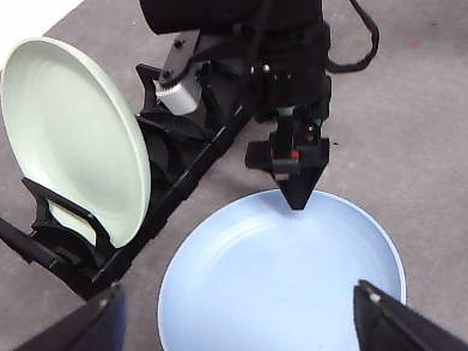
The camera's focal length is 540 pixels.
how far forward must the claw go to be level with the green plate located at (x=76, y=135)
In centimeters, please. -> Around 37.5 centimeters
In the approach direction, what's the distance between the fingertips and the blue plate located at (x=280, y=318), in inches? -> Around 10.4 inches
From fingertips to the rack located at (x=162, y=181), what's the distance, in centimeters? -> Around 42.1 centimeters
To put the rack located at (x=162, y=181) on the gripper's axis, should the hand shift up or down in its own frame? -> Down
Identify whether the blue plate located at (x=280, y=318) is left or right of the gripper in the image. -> Right
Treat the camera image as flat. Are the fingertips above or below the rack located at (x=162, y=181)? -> Below
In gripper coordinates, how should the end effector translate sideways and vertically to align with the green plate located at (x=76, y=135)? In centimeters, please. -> Left 15.2 centimeters, down 5.7 centimeters
